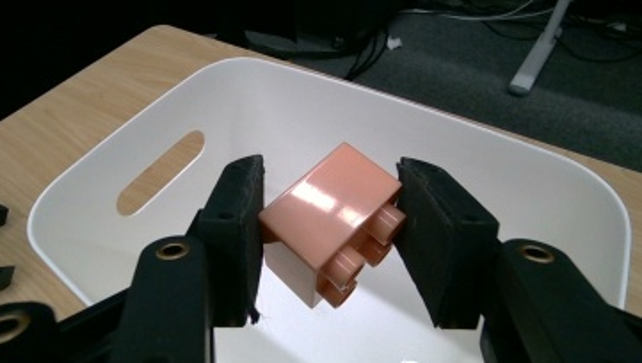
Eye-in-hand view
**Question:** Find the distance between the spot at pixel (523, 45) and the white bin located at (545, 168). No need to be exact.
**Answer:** 172 cm

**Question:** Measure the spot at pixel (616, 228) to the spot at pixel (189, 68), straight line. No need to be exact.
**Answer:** 51 cm

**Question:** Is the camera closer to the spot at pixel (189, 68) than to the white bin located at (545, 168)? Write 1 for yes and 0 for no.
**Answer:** 0

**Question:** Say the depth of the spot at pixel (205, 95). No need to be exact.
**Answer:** 28 cm

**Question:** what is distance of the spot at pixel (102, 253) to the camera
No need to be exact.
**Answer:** 24 cm

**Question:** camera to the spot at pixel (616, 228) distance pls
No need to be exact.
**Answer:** 18 cm

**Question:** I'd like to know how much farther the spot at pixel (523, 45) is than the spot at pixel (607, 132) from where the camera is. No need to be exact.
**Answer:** 35 cm

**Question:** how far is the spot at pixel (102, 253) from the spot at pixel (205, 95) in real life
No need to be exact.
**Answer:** 13 cm

